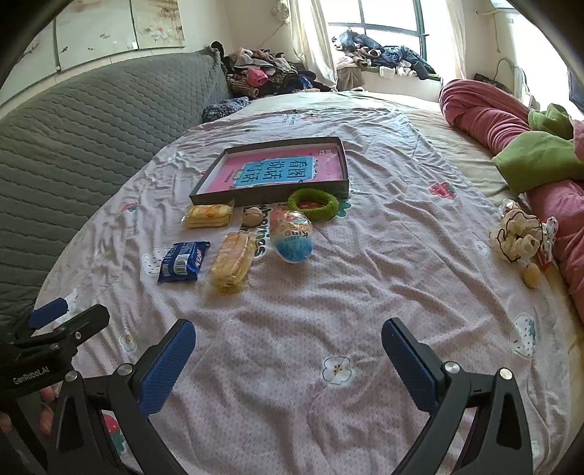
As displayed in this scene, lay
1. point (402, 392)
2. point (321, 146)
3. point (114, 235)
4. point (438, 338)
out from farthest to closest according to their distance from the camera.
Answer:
point (321, 146)
point (114, 235)
point (438, 338)
point (402, 392)

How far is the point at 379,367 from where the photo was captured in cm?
17.5

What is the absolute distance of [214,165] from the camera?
0.50 metres

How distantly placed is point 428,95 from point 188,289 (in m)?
3.24

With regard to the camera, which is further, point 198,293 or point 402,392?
point 198,293

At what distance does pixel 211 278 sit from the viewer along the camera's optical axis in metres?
0.25

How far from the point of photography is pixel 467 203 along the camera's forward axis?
0.31 metres

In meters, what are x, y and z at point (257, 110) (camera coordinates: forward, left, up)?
(1.074, 0.184, 0.827)

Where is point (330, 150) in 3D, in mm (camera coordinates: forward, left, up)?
(500, -99, 256)

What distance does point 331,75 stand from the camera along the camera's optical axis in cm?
182.9

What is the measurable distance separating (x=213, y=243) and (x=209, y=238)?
18 mm

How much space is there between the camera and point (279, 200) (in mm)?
392

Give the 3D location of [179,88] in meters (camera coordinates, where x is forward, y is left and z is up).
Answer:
(0.907, 0.635, 0.965)

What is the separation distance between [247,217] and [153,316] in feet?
0.67

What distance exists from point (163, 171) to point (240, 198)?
0.41 meters

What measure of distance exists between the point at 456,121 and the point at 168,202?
3.436ft

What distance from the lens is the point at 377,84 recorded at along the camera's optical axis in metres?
1.97

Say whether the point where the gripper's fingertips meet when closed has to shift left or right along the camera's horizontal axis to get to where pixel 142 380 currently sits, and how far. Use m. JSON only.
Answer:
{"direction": "left", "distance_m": 0.053}

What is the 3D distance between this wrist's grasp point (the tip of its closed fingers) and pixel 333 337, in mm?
93

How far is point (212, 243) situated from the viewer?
1.097ft

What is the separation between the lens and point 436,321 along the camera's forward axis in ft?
0.62

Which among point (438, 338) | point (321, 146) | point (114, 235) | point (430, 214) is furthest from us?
point (321, 146)

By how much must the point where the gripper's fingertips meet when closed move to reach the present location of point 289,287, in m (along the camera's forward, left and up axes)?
(0.122, 0.001, 0.001)

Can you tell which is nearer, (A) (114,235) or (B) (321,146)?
(A) (114,235)

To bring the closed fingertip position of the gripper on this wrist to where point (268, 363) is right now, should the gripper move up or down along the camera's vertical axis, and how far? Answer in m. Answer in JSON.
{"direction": "down", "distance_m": 0.063}

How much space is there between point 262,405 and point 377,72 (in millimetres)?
3066

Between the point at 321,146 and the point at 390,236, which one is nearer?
the point at 390,236
